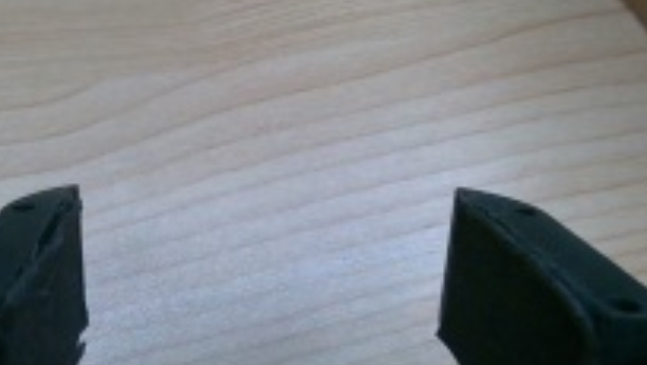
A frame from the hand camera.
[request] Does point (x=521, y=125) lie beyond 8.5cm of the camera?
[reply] Yes.
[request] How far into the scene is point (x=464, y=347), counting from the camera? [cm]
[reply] That's 9.9cm.
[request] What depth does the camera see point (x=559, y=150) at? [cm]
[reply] I'd say 17.7cm.
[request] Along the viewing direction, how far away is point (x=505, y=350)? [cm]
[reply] It's roughly 8.9cm from the lens.
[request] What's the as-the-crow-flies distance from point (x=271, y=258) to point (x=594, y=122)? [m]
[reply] The distance is about 0.093m.
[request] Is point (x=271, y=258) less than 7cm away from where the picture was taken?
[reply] No.
